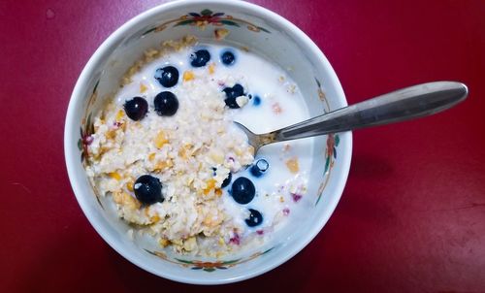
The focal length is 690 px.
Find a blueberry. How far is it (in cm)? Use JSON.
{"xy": [148, 189], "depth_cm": 37.4}
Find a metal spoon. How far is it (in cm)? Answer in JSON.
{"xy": [371, 113], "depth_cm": 34.6}
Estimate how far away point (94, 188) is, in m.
0.373
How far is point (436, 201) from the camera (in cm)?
44.2
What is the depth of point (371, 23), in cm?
45.0
